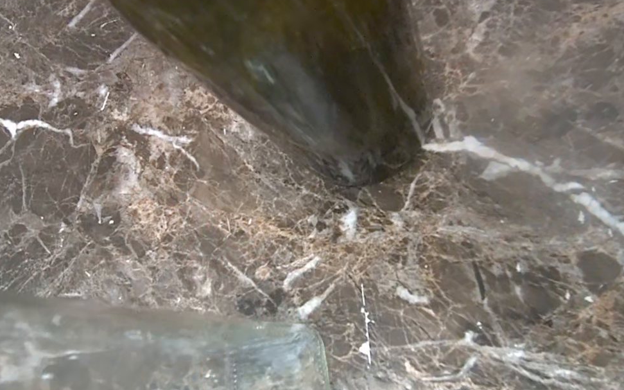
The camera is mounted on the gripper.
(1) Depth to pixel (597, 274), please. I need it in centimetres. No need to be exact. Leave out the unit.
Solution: 17
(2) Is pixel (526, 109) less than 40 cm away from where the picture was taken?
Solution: yes
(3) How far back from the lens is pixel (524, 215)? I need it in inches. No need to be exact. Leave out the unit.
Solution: 7
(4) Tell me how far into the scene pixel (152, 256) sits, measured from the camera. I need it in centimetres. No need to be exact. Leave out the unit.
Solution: 26
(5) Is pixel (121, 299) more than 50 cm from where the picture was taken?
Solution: no
